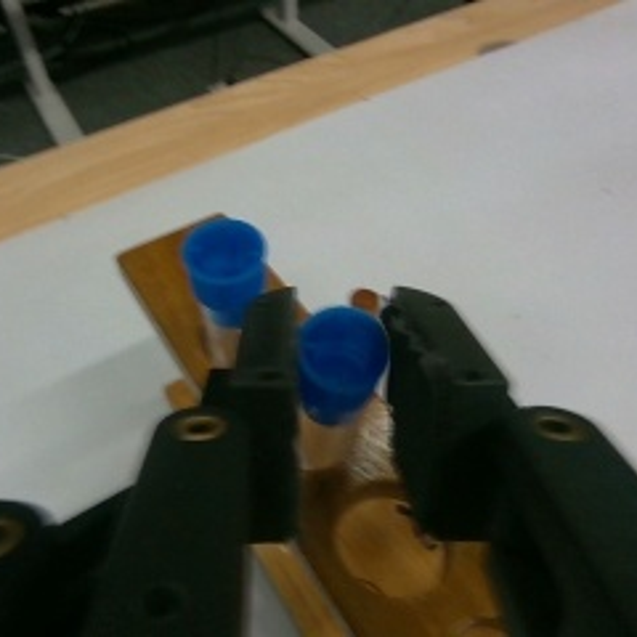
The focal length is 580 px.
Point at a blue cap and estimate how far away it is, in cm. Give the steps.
Pixel: (341, 338)
Edge pixels: (342, 309), (342, 420)
Apparent span = 420 - 309 = 111 px
True span ≈ 1.7 cm
Distance from the camera = focal length · true span / apparent span = 580 · 1.7 / 111 = 8.9 cm
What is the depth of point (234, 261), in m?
0.099
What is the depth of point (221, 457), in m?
0.065
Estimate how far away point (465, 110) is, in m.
0.361
